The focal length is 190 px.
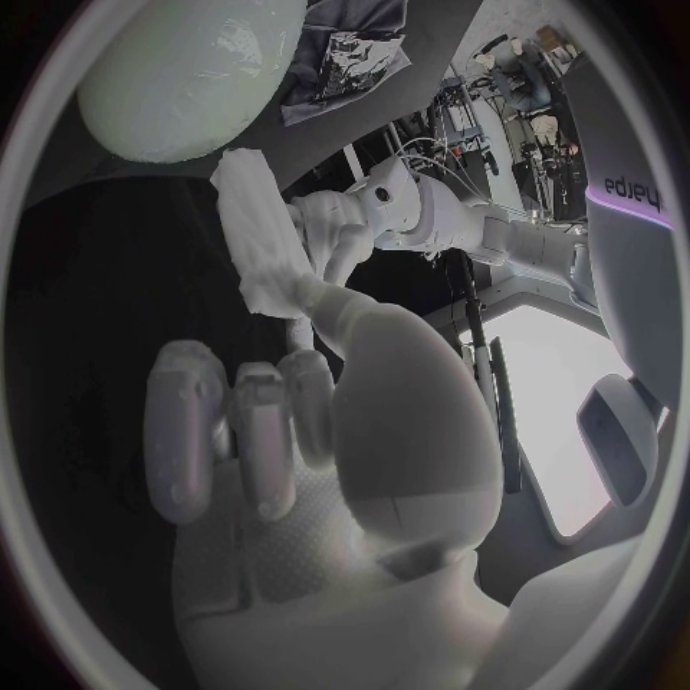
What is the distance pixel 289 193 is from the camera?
57.88 inches

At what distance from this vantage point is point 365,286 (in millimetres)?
2879

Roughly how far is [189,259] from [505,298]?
11.659 ft

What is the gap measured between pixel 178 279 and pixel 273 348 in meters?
0.506

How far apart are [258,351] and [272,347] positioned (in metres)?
0.105

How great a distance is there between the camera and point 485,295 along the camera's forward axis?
254.5 centimetres

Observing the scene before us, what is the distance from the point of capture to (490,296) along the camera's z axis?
2465mm

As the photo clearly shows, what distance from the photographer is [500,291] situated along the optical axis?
7.934 ft

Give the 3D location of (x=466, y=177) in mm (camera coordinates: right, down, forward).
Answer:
(921, -966, 1020)

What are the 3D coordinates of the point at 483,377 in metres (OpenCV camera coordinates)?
(0.428, 0.079, 0.476)

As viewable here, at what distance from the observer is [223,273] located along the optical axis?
0.685m

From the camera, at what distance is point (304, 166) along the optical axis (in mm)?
517

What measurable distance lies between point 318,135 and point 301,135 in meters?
0.062

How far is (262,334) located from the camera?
0.855 m

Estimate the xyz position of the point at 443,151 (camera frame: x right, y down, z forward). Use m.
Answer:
(0.777, -1.148, 1.041)

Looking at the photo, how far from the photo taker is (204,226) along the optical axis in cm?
61.1
